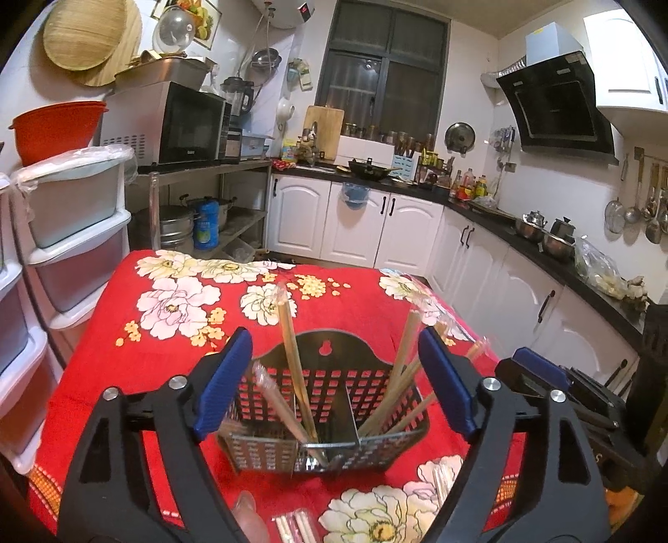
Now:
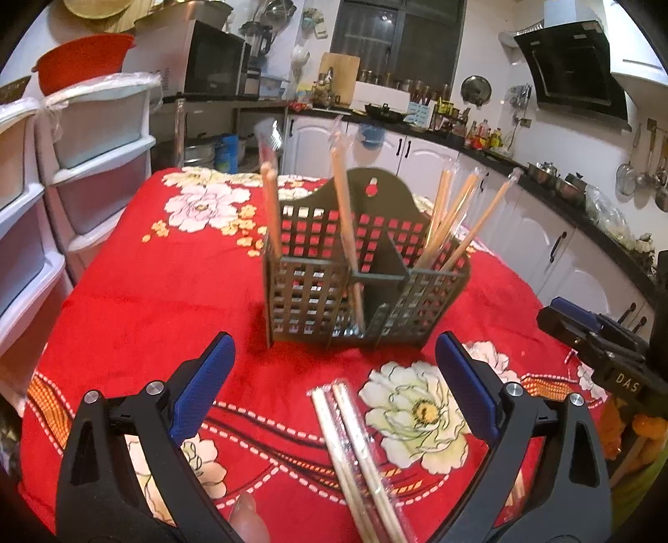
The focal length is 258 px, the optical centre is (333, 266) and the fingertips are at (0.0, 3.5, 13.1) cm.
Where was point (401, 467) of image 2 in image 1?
out of view
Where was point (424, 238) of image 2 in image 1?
[386, 383]
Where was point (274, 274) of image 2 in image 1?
[228, 441]
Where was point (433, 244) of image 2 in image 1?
[393, 392]
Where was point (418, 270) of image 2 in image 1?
[368, 438]
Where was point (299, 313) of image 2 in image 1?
[259, 460]
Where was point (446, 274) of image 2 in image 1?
[399, 435]
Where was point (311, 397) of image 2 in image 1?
[275, 522]
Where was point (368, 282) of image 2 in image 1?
[318, 448]
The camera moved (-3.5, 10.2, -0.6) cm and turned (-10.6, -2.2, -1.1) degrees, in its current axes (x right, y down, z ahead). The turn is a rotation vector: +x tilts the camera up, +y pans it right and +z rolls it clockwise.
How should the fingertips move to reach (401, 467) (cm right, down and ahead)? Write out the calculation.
Same point in image 1: out of view, so can't triangulate
Depth by eye: about 15.4 cm
Right of the camera: about 5.4 cm
Down from the camera: about 16.0 cm
Offset = (right, down, depth) - fingertips = (5.4, 16.0, 15.4) - (0.0, 3.5, 13.1) = (5.4, 12.5, 2.3) cm
Is that point where the fingertips would close? no
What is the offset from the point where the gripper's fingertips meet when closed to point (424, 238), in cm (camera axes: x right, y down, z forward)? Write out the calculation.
Same point in image 1: (386, 383)
Lens distortion: too large to triangulate
Depth by eye: about 26.5 cm
Right of the camera: about 9.8 cm
Down from the camera: about -3.0 cm
Offset = (right, down, depth) - fingertips = (9.8, -3.0, 26.5) - (0.0, 3.5, 13.1) = (9.8, -6.5, 13.4) cm
Is that point where the fingertips would close? no
